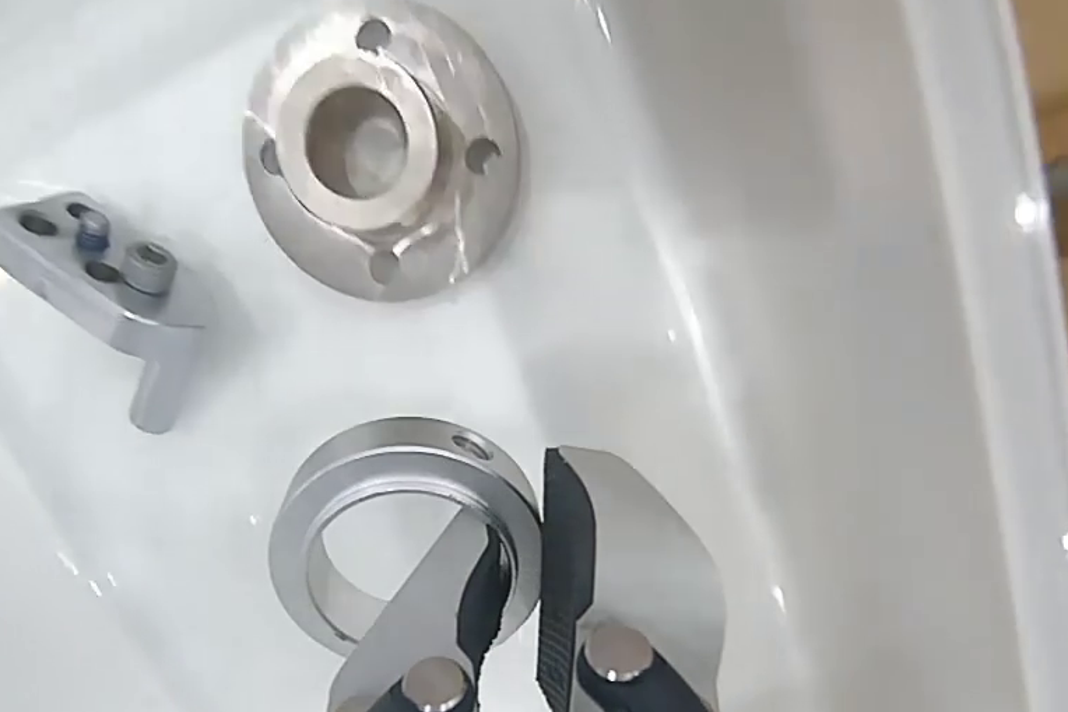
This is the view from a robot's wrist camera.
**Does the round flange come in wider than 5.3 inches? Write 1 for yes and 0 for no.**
0

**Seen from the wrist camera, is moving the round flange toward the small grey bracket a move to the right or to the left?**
left

